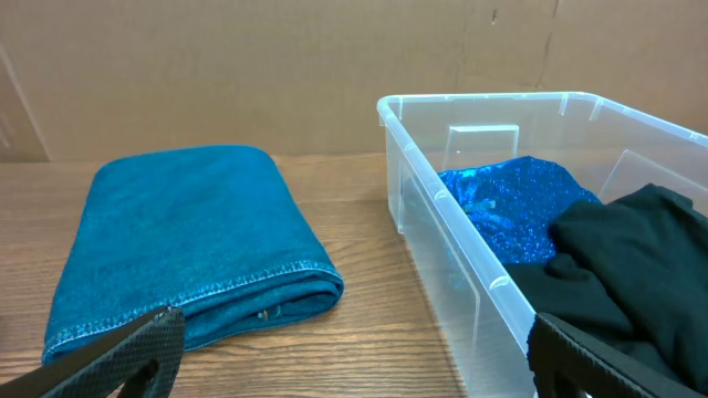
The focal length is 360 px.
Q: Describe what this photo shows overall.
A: A folded blue-teal piece of fabric lies on a wooden surface beside a clear plastic bin holding dark and sparkly blue fabric. A brown panel stands behind them. Two dark gripper fingers reach in from the bottom of the view.
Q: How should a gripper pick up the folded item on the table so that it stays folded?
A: Pinch through all its layers at the folded edge and lift it slowly while keeping it level.
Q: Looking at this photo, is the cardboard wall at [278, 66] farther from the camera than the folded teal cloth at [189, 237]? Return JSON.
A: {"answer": true}
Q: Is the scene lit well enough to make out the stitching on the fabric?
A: Yes, the lighting is bright enough to see the stitching clearly.
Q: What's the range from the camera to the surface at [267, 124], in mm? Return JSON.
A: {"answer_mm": 584}
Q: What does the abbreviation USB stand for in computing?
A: Universal Serial Bus
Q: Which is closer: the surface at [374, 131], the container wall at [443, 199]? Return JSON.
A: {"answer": "container wall at [443, 199]"}
